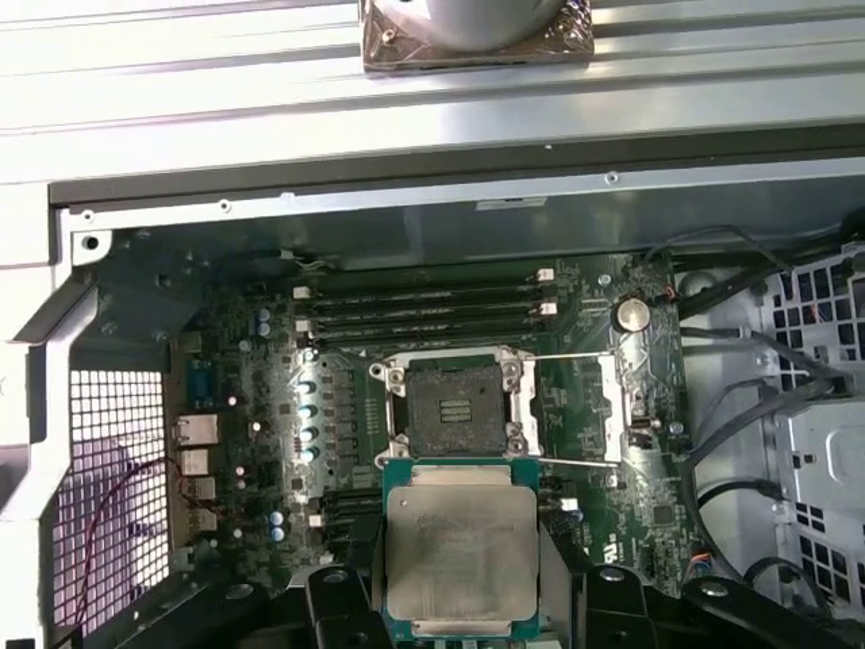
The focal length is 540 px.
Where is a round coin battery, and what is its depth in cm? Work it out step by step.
Position in the image: (631, 315)
Edge pixels: (611, 315), (650, 315)
Size in the image = 650 - 611 = 39 px
Actual size ≈ 2.4 cm
Distance from the camera = focal length · actual size / size in the image = 540 · 2.4 / 39 = 33.2 cm
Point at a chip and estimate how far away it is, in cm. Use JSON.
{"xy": [460, 548], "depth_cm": 15.4}
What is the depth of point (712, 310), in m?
0.350
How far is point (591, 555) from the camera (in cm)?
32.3
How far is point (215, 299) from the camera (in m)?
0.339
